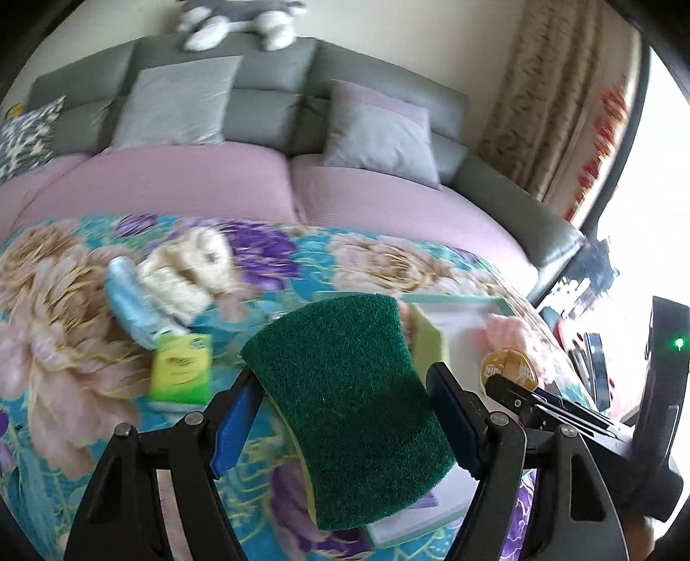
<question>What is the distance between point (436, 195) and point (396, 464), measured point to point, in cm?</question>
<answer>~81.6 cm.</answer>
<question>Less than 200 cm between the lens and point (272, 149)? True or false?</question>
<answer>True.</answer>
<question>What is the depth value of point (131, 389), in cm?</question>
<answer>~15.5 cm.</answer>
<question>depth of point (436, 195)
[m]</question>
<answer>~0.755 m.</answer>
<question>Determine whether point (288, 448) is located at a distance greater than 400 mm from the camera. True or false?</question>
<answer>False.</answer>
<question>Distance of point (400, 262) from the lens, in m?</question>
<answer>~0.406 m.</answer>
